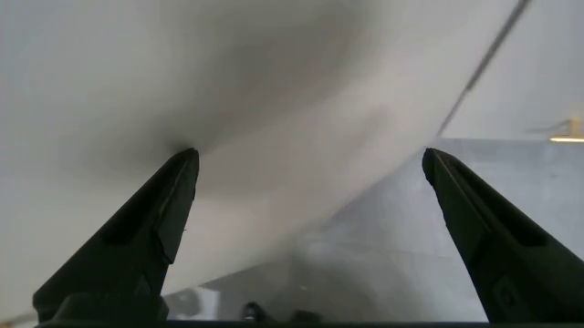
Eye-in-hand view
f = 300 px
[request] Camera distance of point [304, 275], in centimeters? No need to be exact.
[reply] Roughly 69 cm from the viewpoint.
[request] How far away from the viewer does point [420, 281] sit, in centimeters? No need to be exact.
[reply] I'd say 61 cm.
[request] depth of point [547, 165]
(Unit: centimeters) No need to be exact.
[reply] 57 cm.
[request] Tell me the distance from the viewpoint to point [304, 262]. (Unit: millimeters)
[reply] Maybe 690 mm.
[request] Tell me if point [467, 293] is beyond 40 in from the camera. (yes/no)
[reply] no
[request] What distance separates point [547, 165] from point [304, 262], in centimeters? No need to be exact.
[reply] 53 cm
